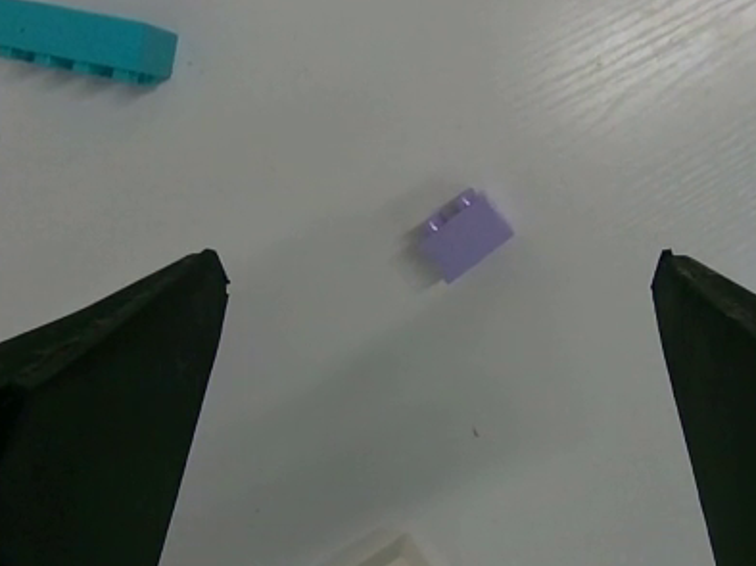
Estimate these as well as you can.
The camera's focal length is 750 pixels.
Dragging a cursor across the photo from the right edge to the left edge, which would it pass first, the cyan lego at pixel (33, 33) or the small purple lego at pixel (465, 231)?
Answer:
The small purple lego
Someone behind the camera has a finger on the small purple lego at pixel (465, 231). Should I tell them to slide it left or right to reach the cyan lego at pixel (33, 33)?
Answer:
Left
